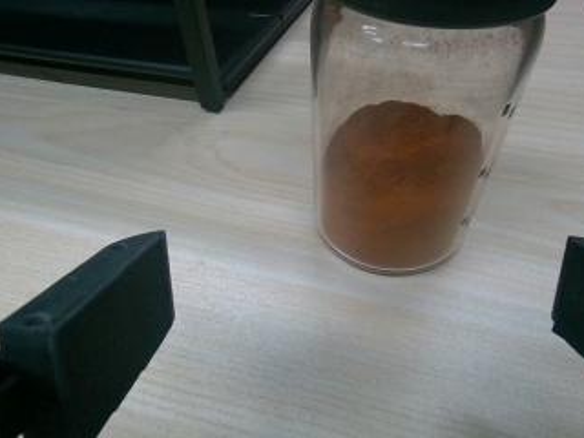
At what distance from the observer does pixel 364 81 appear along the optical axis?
116 millimetres

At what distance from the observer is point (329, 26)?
117 mm

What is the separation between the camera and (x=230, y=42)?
12.15 inches

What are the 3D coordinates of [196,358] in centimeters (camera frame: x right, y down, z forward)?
(-3.6, 5.4, 15.5)

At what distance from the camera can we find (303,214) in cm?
20.5

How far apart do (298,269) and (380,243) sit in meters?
0.041

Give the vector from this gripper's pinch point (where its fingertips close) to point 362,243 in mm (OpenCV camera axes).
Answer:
(12, 2, 53)

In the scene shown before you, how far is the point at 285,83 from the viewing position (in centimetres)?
29.9

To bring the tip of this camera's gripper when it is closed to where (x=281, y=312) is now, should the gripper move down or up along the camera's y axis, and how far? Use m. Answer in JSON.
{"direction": "down", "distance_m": 0.031}

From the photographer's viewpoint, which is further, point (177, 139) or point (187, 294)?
point (177, 139)

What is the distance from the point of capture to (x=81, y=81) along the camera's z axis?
0.317 metres

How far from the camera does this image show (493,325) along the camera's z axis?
0.154 metres

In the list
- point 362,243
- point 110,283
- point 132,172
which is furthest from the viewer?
point 132,172

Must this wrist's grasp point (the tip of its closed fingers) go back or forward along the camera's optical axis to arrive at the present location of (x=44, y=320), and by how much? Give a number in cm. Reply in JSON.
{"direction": "back", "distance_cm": 5.4}

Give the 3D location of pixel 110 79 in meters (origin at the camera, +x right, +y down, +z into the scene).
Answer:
(-0.137, -0.106, 0.311)

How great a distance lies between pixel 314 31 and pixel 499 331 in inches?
5.20

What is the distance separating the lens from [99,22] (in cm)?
33.9

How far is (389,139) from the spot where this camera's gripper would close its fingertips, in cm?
3.9

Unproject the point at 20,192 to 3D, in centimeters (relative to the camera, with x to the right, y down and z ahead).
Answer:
(-14.9, -1.5, 23.0)

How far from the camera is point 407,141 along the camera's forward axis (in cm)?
12.2

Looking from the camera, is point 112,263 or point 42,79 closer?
point 112,263

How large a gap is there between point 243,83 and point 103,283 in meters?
0.262

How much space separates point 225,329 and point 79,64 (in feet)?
0.823

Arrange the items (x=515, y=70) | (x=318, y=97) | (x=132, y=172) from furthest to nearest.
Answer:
(x=132, y=172) → (x=318, y=97) → (x=515, y=70)

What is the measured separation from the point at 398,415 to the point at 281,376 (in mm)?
44

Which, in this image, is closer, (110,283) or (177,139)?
(110,283)

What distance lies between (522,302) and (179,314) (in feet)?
0.474
